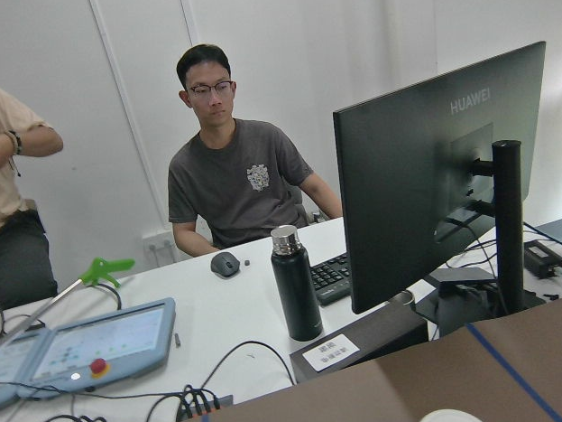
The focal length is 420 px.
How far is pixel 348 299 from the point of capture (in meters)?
0.904

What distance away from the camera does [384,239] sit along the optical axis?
61.9cm

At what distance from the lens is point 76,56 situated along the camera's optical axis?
80.68 inches

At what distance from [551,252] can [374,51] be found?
4.785 ft

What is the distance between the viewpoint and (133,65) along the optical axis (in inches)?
83.70

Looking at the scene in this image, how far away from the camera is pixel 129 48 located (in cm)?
209.9

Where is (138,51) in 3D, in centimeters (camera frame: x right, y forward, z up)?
(-72.1, 211.1, 80.8)

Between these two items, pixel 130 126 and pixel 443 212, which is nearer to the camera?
pixel 443 212

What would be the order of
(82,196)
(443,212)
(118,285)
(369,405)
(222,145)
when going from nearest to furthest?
(369,405)
(443,212)
(118,285)
(222,145)
(82,196)

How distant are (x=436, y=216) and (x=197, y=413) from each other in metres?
0.487

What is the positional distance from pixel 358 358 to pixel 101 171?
1.989m

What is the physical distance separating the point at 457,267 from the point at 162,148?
179.1cm

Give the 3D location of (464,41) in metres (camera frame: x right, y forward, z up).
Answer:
(0.764, 1.740, 0.708)

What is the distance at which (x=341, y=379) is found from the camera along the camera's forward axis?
0.573 m

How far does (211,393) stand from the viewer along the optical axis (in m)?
0.664

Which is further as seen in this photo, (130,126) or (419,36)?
(130,126)

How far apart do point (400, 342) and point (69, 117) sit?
2053mm

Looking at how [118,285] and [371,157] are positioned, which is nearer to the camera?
[371,157]

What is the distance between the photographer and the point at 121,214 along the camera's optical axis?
2358 mm

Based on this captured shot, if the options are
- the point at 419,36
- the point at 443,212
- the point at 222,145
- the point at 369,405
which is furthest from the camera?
the point at 419,36

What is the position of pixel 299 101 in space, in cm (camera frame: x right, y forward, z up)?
(10.2, 237.4, 62.1)

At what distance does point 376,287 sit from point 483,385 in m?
0.191

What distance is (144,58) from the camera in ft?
6.984
